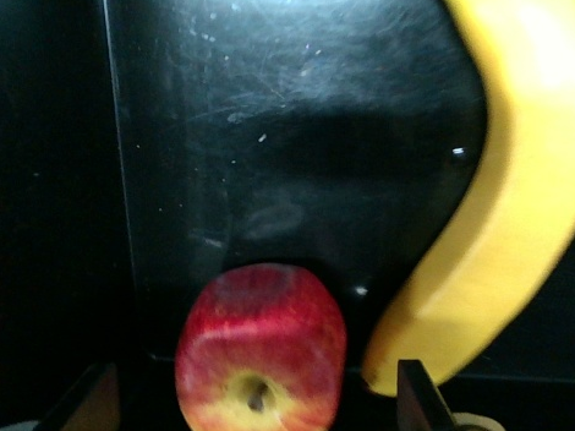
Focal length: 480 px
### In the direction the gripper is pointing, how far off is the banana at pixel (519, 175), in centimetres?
The banana at pixel (519, 175): 0.8 centimetres.

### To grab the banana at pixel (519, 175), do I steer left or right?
Right, that's it.

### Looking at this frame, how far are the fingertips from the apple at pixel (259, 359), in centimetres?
0.4 centimetres from the fingertips.

